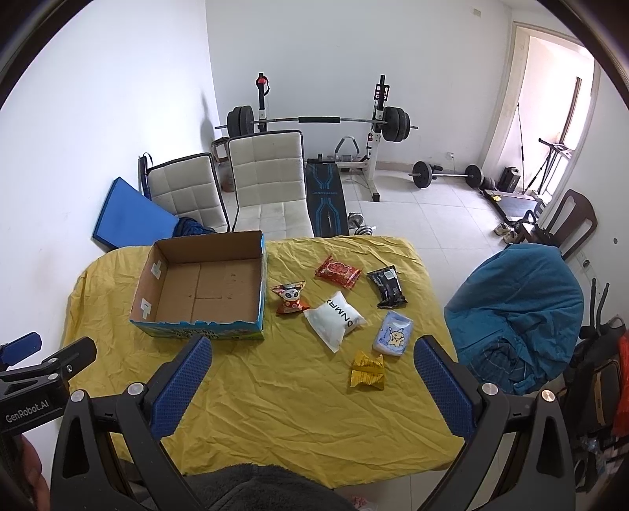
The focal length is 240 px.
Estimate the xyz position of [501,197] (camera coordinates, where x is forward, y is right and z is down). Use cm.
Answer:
(217.7, 229.2, -84.7)

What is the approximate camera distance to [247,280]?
0.639 metres

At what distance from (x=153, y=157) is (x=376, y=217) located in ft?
5.499

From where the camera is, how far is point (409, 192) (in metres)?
2.193

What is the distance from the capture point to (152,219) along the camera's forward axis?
935 mm

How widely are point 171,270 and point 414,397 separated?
74.2 cm

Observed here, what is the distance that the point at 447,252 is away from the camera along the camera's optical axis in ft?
5.553

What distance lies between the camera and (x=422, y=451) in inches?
14.62

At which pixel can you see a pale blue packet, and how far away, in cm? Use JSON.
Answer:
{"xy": [393, 334], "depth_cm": 52.8}

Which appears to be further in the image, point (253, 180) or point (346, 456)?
point (253, 180)

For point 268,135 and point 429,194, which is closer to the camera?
point 268,135

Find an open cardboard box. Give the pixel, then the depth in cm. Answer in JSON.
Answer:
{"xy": [205, 289], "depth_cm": 61.9}

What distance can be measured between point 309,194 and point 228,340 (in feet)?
4.937

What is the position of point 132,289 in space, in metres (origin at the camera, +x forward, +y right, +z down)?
(0.611, -0.568, 0.071)

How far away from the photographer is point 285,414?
1.445ft

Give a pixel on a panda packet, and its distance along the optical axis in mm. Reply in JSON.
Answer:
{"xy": [290, 299], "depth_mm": 566}

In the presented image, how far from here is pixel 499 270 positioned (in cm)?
72.3

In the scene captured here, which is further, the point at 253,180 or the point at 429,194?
the point at 429,194

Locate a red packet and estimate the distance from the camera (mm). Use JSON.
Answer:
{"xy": [337, 271], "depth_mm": 644}

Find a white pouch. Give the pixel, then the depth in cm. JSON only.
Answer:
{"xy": [333, 318], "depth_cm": 54.5}

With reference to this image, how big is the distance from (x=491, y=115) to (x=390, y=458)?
3.084 meters

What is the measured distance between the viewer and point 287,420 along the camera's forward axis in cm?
43.3

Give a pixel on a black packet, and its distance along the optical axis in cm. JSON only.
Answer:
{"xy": [386, 286], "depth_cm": 62.0}
